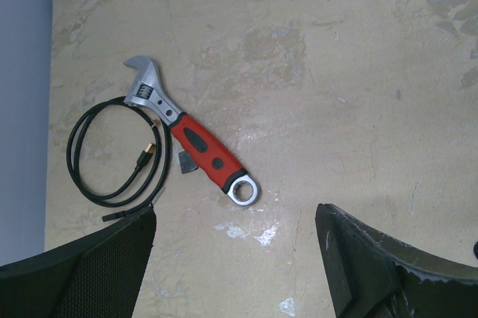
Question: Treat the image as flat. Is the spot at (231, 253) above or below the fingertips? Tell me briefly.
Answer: The spot at (231, 253) appears below the fingertips in the image.

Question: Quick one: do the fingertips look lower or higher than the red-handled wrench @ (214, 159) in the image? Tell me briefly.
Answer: The fingertips are lower in the image.

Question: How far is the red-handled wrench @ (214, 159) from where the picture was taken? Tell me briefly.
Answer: Estimated at 31.2 cm.

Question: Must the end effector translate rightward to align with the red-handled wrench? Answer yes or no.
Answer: no

